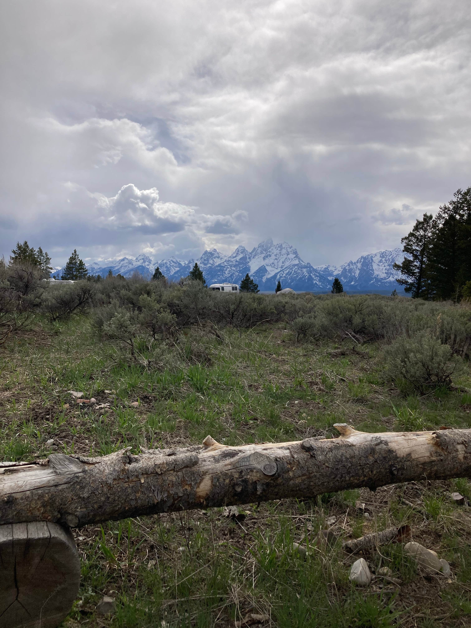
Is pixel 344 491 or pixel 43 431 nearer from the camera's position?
pixel 344 491

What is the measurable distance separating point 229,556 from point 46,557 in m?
1.14

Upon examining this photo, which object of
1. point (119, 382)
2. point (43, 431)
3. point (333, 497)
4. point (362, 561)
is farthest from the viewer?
point (119, 382)

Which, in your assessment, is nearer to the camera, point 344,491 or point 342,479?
point 342,479

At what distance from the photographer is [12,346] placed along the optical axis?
714 centimetres

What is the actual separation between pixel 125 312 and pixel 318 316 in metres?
5.79

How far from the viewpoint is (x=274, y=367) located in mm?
6660

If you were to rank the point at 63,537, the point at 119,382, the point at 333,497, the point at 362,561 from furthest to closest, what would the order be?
the point at 119,382 > the point at 333,497 > the point at 362,561 > the point at 63,537

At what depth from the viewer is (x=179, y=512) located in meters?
2.53

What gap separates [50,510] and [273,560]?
135 cm

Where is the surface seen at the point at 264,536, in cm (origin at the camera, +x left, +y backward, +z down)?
(-21, -241, 156)

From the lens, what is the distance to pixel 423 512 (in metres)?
2.77

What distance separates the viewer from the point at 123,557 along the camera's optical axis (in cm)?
226

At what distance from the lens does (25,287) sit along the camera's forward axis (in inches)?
455

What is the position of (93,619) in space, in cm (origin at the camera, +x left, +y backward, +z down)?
(76, -183, 163)

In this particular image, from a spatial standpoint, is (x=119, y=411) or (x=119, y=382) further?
(x=119, y=382)

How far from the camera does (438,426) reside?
14.4 ft

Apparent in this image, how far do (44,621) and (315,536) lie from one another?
1.67 metres

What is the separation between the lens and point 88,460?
1.90 m

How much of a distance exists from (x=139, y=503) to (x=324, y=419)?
3.17m

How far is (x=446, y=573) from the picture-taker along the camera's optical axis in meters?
2.11

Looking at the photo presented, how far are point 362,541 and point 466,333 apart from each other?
24.7 ft

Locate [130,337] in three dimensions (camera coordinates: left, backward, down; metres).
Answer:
(2.00, -6.56, 0.44)
